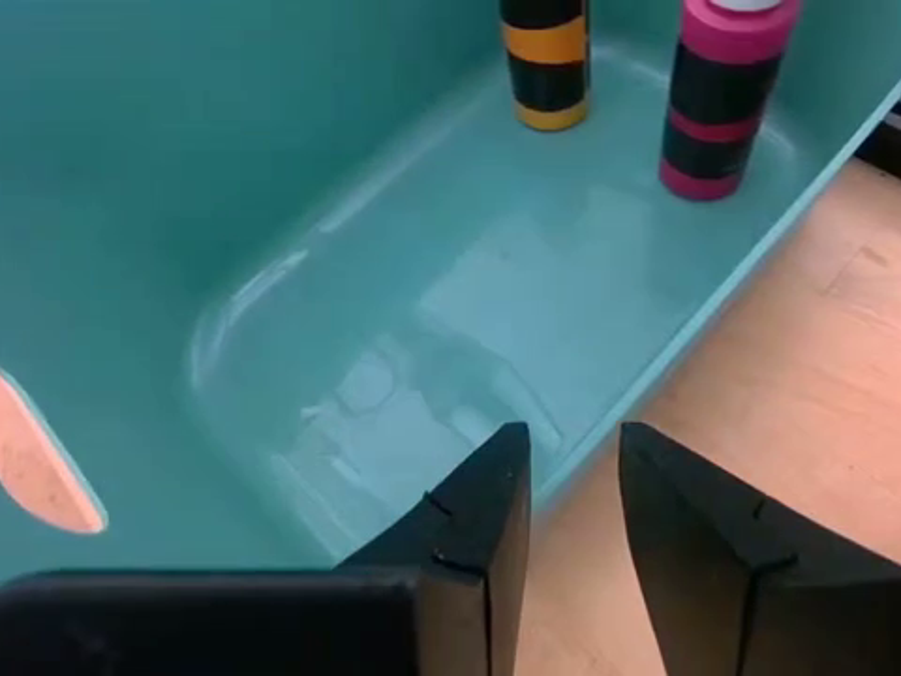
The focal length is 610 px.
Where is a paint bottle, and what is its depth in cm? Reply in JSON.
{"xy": [738, 30], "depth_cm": 17.3}
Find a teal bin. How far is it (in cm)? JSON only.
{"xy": [288, 271], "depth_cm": 24.6}
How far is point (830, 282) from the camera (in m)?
0.217
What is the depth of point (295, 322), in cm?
23.6
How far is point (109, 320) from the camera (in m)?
0.197
